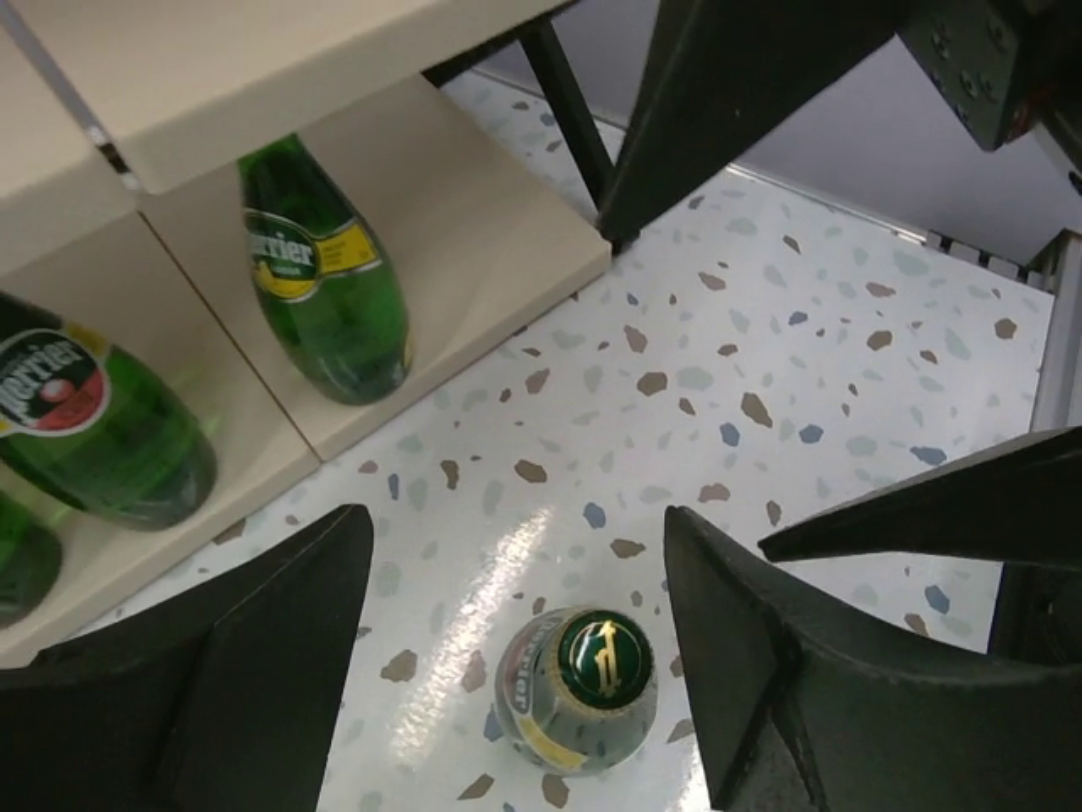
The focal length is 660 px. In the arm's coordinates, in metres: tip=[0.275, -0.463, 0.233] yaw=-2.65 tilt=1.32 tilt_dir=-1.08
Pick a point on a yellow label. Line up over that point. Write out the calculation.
Yellow label: pixel (546, 748)
Spot straight below the gripper: (525, 618)
Offset right in the image: about 0.009 m
Offset up in the image: about -0.045 m
Image right, in the arm's axes = (cos(yaw), sin(yaw)) = (cos(-2.65), sin(-2.65)) = (-0.882, -0.472)
Image up, in the arm's axes = (-sin(yaw), cos(yaw)) = (0.472, -0.882)
Move = offset right * image right + offset up * image up = 0.009 * (-0.882, -0.472) + (-0.045) * (0.472, -0.882) = (-0.029, 0.035) m
Goal = tip + move = (0.275, -0.463) + (-0.029, 0.035) = (0.246, -0.428) m
Distance to move = sqrt((-0.029)^2 + 0.035^2) = 0.045 m
Already lined up (within 0.02 m)? 0.045 >= 0.02, so no
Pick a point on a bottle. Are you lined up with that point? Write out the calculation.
Bottle: pixel (328, 291)
Spot straight below the gripper: (525, 618)
Offset right in the image: about -0.088 m
Offset up in the image: about 0.138 m
Image right, in the arm's axes = (cos(yaw), sin(yaw)) = (cos(-2.65), sin(-2.65)) = (-0.882, -0.472)
Image up, in the arm's axes = (-sin(yaw), cos(yaw)) = (0.472, -0.882)
Move = offset right * image right + offset up * image up = -0.088 * (-0.882, -0.472) + 0.138 * (0.472, -0.882) = (0.143, -0.080) m
Goal = tip + move = (0.275, -0.463) + (0.143, -0.080) = (0.418, -0.543) m
Distance to move = sqrt(0.143^2 + (-0.080)^2) = 0.164 m
Lined up (within 0.02 m)? 0.164 >= 0.02, so no
